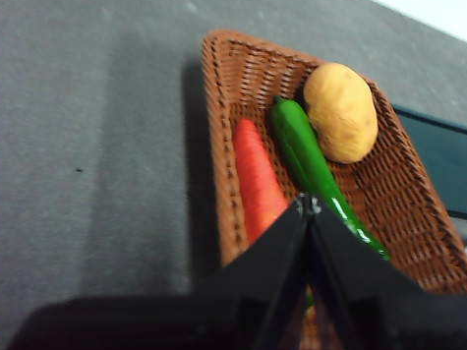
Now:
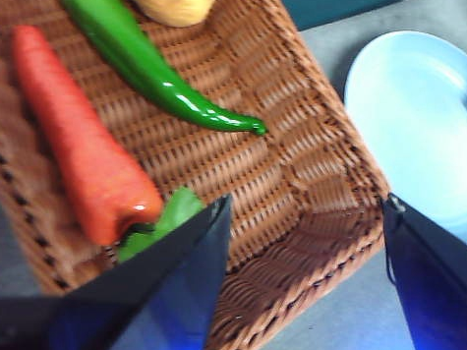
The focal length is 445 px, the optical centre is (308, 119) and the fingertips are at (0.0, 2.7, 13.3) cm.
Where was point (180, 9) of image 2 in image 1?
[348, 144]
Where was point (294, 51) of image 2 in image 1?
[429, 197]
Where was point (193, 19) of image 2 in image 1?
[354, 155]
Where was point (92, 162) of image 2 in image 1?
[271, 200]
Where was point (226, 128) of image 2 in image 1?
[360, 240]
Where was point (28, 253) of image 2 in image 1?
[226, 225]
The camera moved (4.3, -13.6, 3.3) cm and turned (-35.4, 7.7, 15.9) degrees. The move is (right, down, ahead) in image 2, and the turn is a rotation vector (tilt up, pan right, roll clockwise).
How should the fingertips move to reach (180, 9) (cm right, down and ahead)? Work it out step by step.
Same point in image 1: (348, 144)
Lens distortion: small
Without the rotation = (348, 144) rotated by (35.4, -7.7, -15.9) degrees = (251, -163)
Parallax in y = -163 − 9 = -172 px
Pixels from centre = -163 − 119 = -282 px
Depth = (focal length × move down − pixels from centre × move ahead) / parallax = (445 × (-13.6) − (-282) × 3.3) / (-172) = (-6052 − (-930.6)) / (-172) = -5121.4 / (-172) = 29.8 cm
Right of the camera = (x − centre x) × depth / focal length = (180 − 308) × 29.8 / 445 = -8.6 cm
Down from the camera = (y − centre y) × depth / focal length = (9 − 119) × 29.8 / 445 = -7.4 cm
From the fingertips = (right, down, depth) − fingertips = (-8.6, -7.4, 29.8) − (0.0, 2.7, 13.3) = (-8.6, -10.1, 16.5) cm
Between the fingers? no
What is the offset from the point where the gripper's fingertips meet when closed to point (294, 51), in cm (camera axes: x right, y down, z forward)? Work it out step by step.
Same point in image 1: (429, 197)
Lens distortion: small
Without the rotation = (429, 197) rotated by (35.4, -7.7, -15.9) degrees = (352, -120)
Parallax in y = -120 − 51 = -171 px
Pixels from centre = -120 − 119 = -239 px
Depth = (focal length × move down − pixels from centre × move ahead) / parallax = (445 × (-13.6) − (-239) × 3.3) / (-171) = (-6052 − (-788.7)) / (-171) = -5263.3 / (-171) = 30.8 cm
Right of the camera = (x − centre x) × depth / focal length = (294 − 308) × 30.8 / 445 = -1.0 cm
Down from the camera = (y − centre y) × depth / focal length = (51 − 119) × 30.8 / 445 = -4.7 cm
From the fingertips = (right, down, depth) − fingertips = (-1.0, -4.7, 30.8) − (0.0, 2.7, 13.3) = (-1.0, -7.4, 17.5) cm
Between the fingers? no
